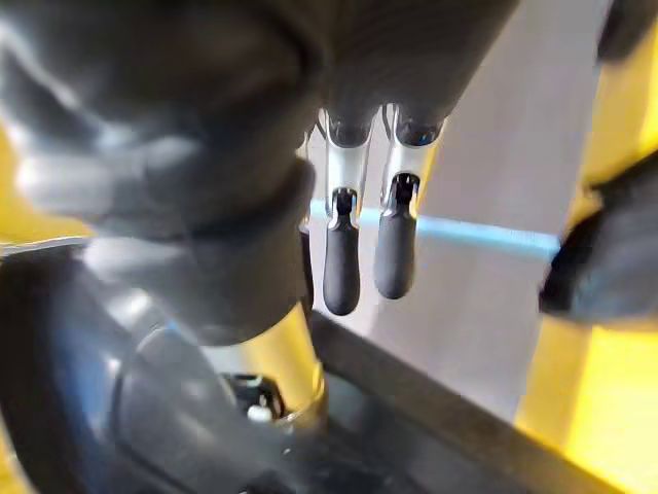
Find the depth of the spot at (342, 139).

131 millimeters

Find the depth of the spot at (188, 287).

66 millimeters

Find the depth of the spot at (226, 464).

159 millimeters

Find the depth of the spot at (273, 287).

75 millimeters

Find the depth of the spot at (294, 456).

143 millimeters

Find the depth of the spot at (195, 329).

79 millimeters

